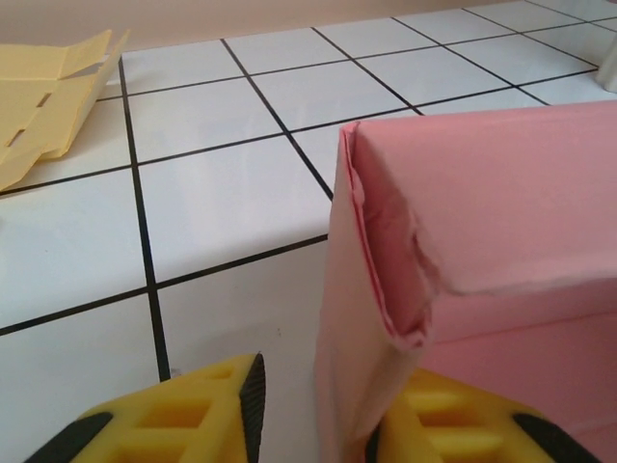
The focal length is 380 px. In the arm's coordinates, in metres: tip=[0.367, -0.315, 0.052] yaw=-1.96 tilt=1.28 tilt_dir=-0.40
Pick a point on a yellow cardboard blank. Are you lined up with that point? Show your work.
Yellow cardboard blank: pixel (50, 92)
Spot straight below the gripper: (308, 437)
Offset right in the image ≈ -0.194 m
Offset up in the image ≈ 0.234 m
Image right, in the arm's axes = (cos(yaw), sin(yaw)) = (cos(-1.96), sin(-1.96)) = (-0.379, -0.925)
Image up, in the arm's axes = (-sin(yaw), cos(yaw)) = (0.925, -0.379)
Move = offset right × image right + offset up × image up = -0.194 × (-0.379, -0.925) + 0.234 × (0.925, -0.379) = (0.290, 0.091) m
Goal = tip + move = (0.367, -0.315) + (0.290, 0.091) = (0.657, -0.224) m
Distance to move = √(0.290² + 0.091²) = 0.304 m
Lined up (within 0.02 m)? 0.304 ≥ 0.02, so no
